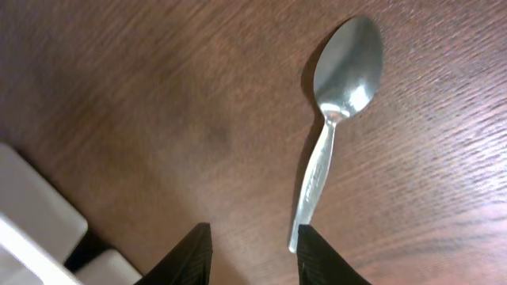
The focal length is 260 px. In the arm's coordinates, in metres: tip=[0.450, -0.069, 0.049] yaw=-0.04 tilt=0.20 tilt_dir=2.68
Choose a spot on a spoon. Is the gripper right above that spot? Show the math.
Spoon: at (349, 64)
Going straight down, the gripper lands at: (269, 170)
Gap right in the picture ≈ 0.036 m
Gap up in the picture ≈ 0.058 m
Picture right, in the arm's axes = (cos(yaw), sin(yaw)) = (cos(-0.04), sin(-0.04)) = (0.999, -0.040)
Picture up, in the arm's axes = (-sin(yaw), cos(yaw)) = (0.040, 0.999)
Move = gap right * picture right + gap up * picture up = 0.036 * (0.999, -0.040) + 0.058 * (0.040, 0.999) = (0.038, 0.057) m
Goal = tip + move = (0.450, -0.069) + (0.038, 0.057) = (0.488, -0.012) m
Length of the move = sqrt(0.038^2 + 0.057^2) = 0.069 m
Lined up (within 0.02 m)? 0.069 >= 0.02, so no
